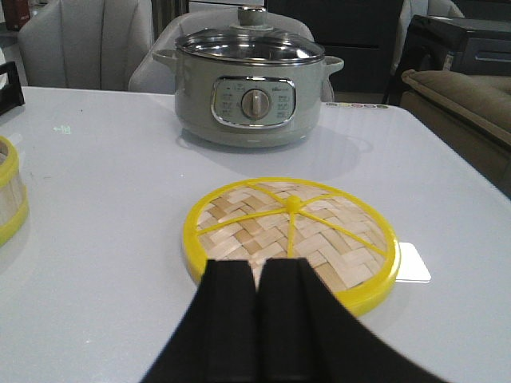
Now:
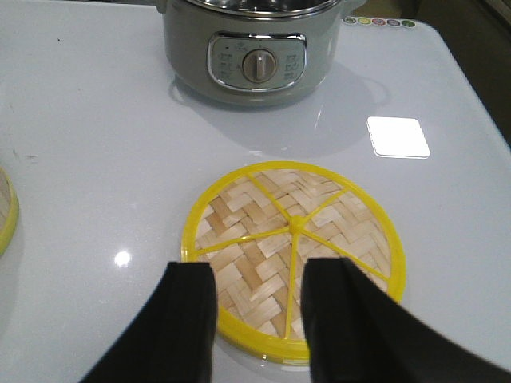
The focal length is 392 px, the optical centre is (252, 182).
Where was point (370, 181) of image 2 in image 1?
[361, 198]
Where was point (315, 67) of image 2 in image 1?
[304, 113]
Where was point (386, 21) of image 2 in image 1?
[363, 105]
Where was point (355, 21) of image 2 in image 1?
[336, 105]
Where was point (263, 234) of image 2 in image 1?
[262, 213]
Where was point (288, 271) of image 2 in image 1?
[286, 240]
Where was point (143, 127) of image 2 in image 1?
[151, 161]
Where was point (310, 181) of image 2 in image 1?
[305, 188]
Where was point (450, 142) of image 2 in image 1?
[431, 175]
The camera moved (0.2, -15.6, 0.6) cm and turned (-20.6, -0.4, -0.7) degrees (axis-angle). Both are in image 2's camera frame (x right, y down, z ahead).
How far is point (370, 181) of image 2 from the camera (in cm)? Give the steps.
Match in image 1: (361, 198)
Lens distortion: small
Without the rotation = (361, 198) rotated by (20.6, 0.4, 0.7) degrees = (370, 54)
Shift in y = 54 − 181 = -127 px
Pixels from centre = 54 − 182 = -128 px
Depth = (focal length × move down − pixels from centre × move ahead) / shift = (392 × (-15.6) − (-128) × 0.6) / (-127) = (-6115.2 − (-76.8)) / (-127) = -6038.4 / (-127) = 47.5 cm
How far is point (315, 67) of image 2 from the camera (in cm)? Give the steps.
Match in image 1: (304, 113)
Lens distortion: small
Without the rotation = (304, 113) rotated by (20.6, 0.4, 0.7) degrees = (316, -49)
Shift in y = -49 − 67 = -116 px
Pixels from centre = -49 − 182 = -231 px
Depth = (focal length × move down − pixels from centre × move ahead) / shift = (392 × (-15.6) − (-231) × 0.6) / (-116) = (-6115.2 − (-138.6)) / (-116) = -5976.6 / (-116) = 51.5 cm
